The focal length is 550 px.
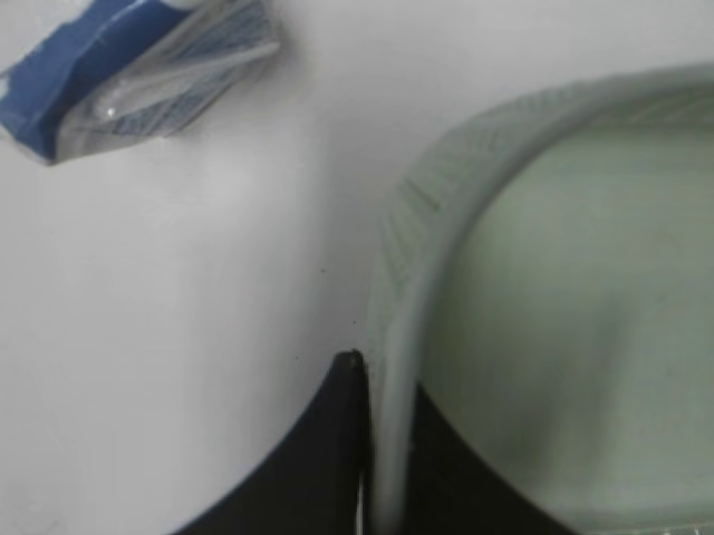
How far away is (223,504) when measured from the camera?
0.221ft

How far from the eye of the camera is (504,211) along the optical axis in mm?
178

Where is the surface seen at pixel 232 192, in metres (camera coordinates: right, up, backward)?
(-0.051, 0.024, -0.220)

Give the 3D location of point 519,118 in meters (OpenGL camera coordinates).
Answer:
(0.059, 0.050, -0.205)

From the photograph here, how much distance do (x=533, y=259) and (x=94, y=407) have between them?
191 millimetres

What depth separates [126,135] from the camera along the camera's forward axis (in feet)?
0.505

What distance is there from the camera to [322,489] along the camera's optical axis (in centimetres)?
7.0

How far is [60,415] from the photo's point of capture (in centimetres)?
23.5

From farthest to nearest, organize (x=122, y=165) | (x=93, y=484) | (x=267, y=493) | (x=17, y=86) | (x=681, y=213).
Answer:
(x=93, y=484) > (x=122, y=165) > (x=681, y=213) > (x=17, y=86) > (x=267, y=493)

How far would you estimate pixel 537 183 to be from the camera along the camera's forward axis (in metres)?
0.178

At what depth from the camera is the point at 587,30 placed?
0.220m

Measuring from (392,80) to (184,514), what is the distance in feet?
0.701

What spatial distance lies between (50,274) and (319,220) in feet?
0.356

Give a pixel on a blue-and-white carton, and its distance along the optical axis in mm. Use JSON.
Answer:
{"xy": [135, 61], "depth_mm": 121}

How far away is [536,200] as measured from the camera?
0.179 metres

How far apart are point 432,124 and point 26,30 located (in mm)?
152

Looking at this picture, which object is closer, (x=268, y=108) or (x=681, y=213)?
(x=681, y=213)
